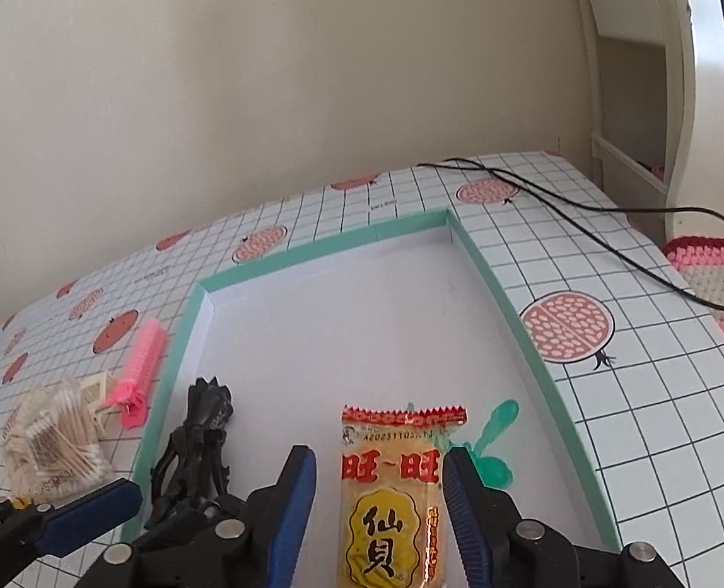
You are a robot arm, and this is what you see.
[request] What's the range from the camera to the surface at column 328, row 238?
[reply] Around 0.315 m
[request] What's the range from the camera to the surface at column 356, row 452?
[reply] Around 0.143 m
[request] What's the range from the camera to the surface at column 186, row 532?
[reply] Around 0.123 m
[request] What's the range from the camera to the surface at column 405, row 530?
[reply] Around 0.119 m
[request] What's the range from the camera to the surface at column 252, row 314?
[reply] Around 0.306 m
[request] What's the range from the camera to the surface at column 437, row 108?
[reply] Around 0.479 m
